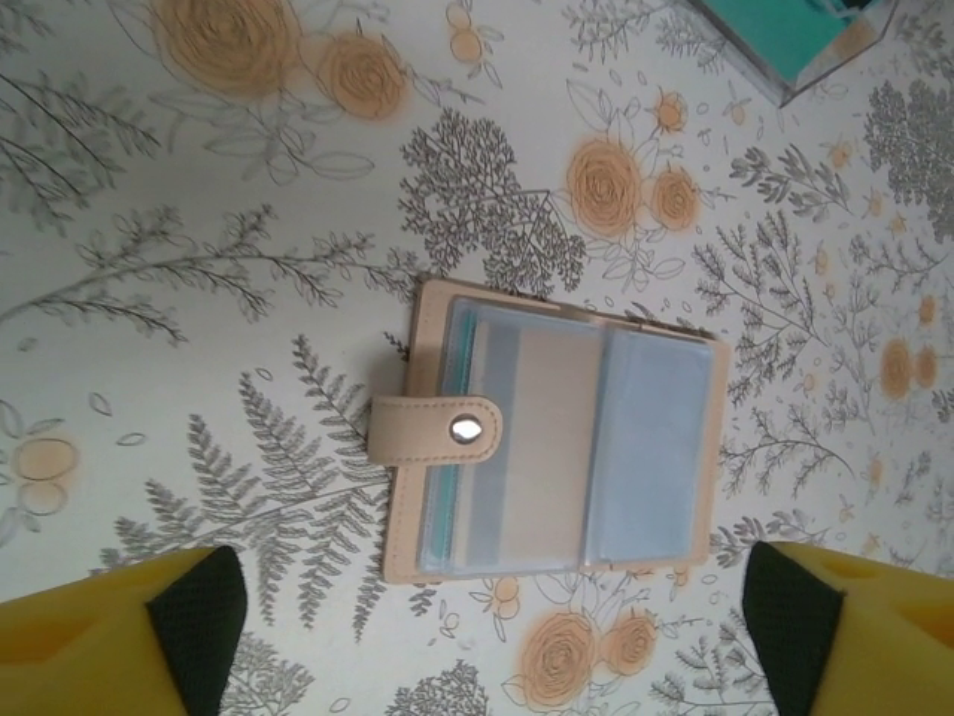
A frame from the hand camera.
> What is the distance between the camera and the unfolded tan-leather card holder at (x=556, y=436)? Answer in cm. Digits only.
22.0
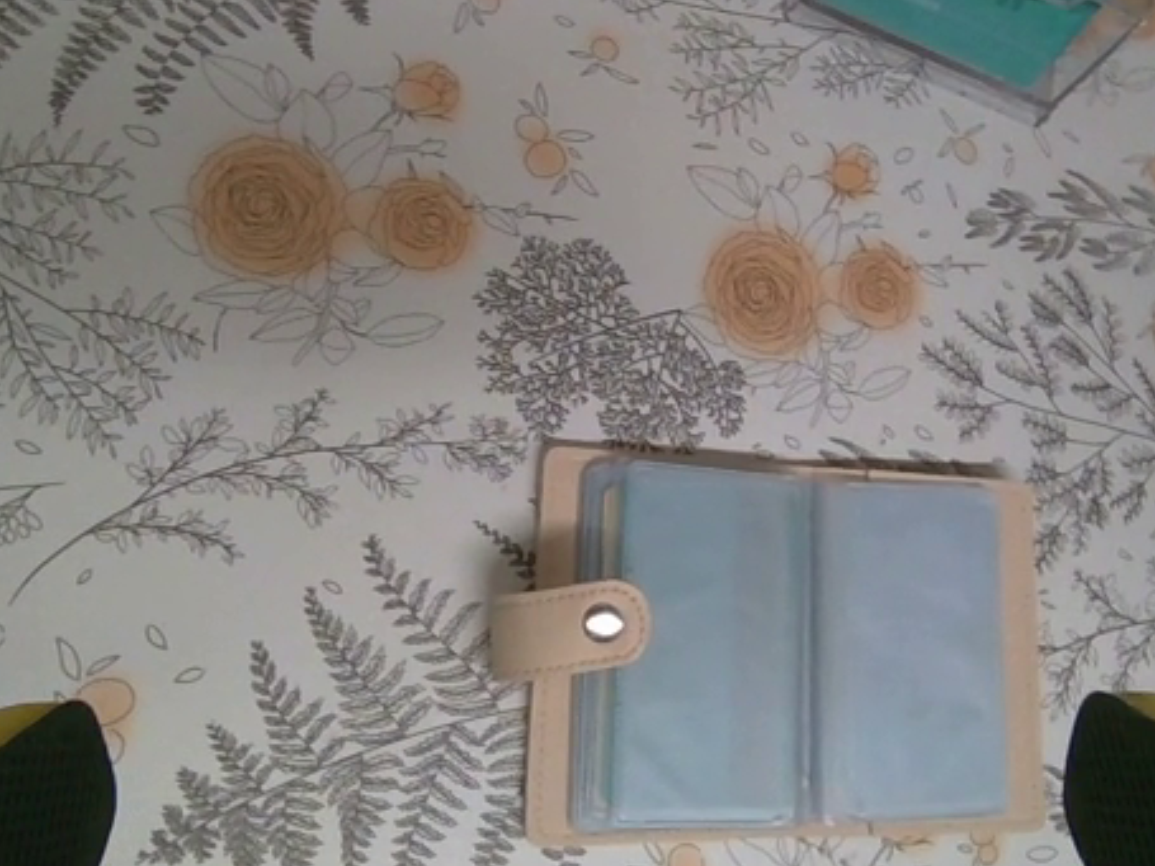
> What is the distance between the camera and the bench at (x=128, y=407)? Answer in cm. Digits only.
24.4
